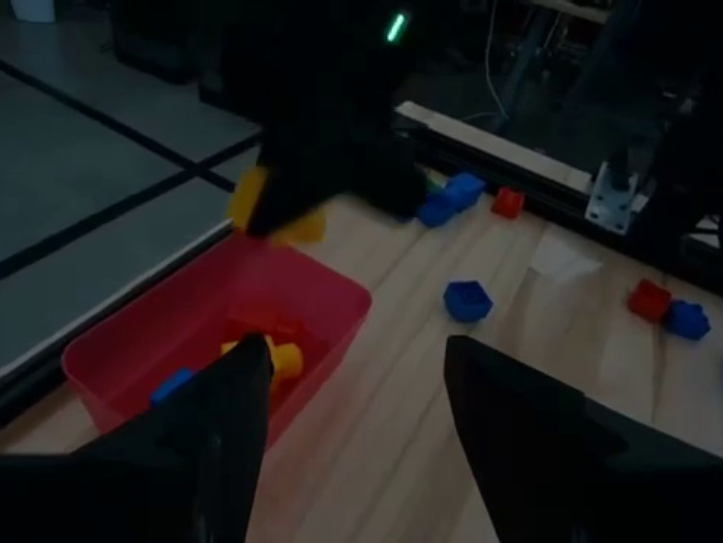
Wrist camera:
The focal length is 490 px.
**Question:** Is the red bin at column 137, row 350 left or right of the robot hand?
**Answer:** Left

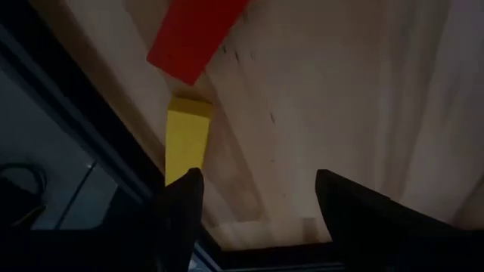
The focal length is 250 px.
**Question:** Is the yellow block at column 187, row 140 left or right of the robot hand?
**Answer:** Left

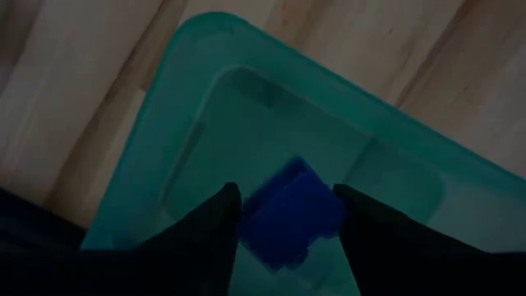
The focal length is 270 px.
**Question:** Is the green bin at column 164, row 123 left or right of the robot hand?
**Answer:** Left

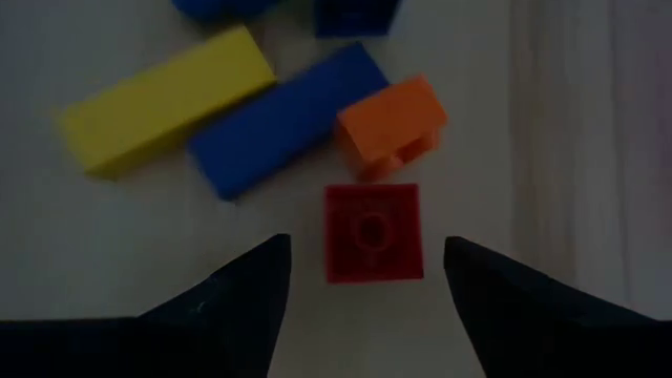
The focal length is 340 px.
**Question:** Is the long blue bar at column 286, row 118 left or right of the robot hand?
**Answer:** Left

